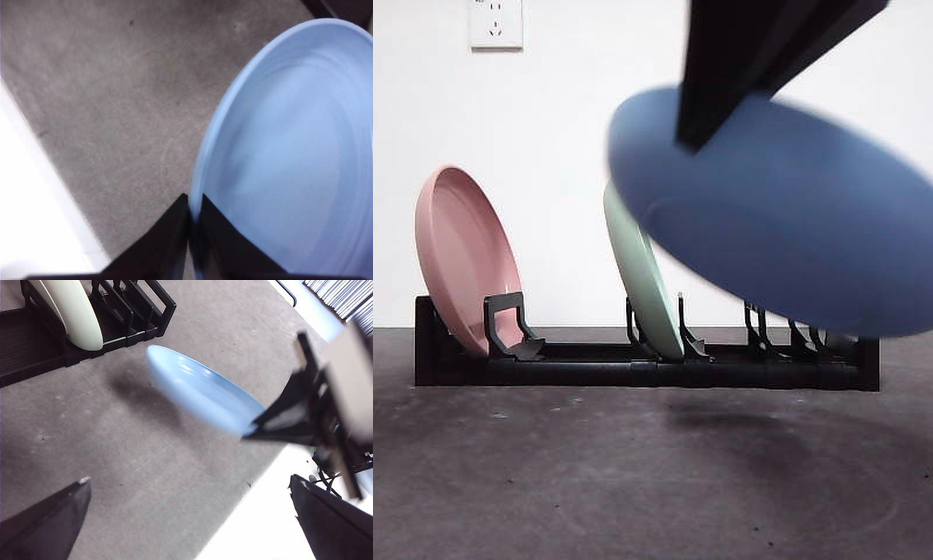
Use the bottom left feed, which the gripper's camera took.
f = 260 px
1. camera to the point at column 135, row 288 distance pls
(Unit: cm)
48.0
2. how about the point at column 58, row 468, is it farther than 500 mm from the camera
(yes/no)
No
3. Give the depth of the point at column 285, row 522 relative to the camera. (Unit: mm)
462
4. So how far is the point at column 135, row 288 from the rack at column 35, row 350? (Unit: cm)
20.3
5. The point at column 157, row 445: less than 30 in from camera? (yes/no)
Yes
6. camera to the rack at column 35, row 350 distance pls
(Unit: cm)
40.6
